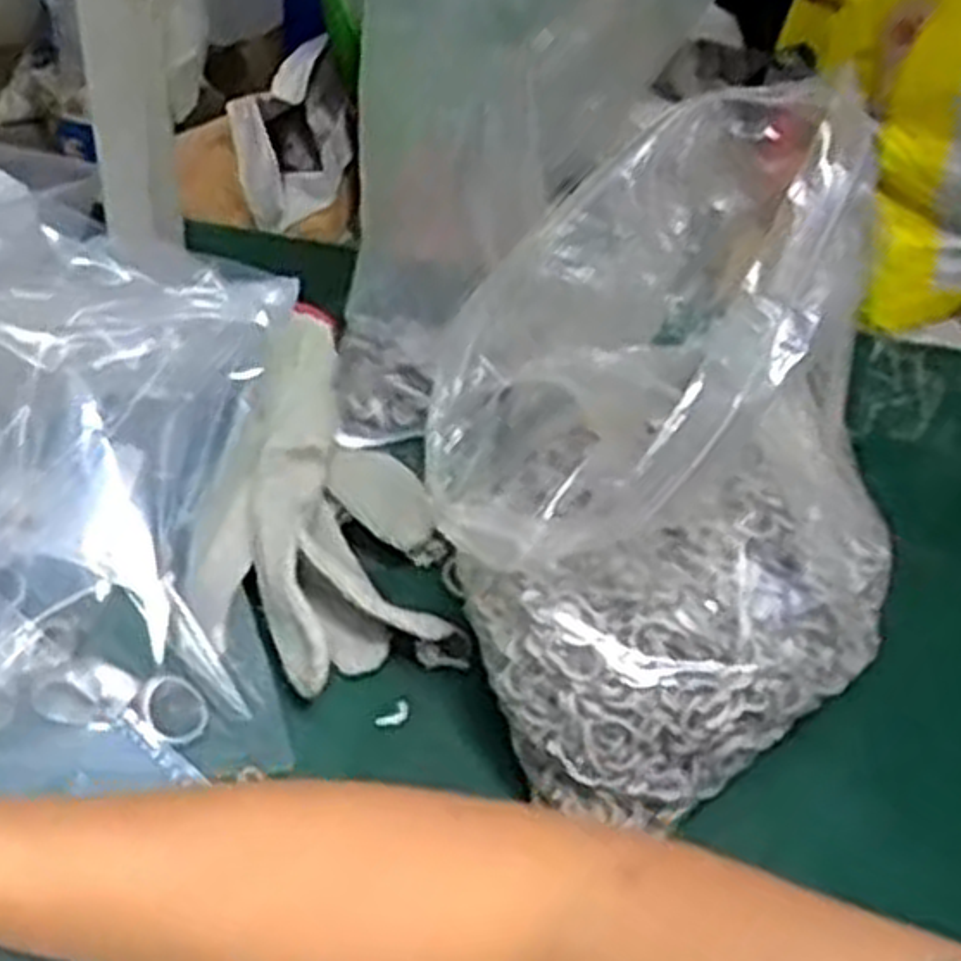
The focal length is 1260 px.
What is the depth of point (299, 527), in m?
0.524
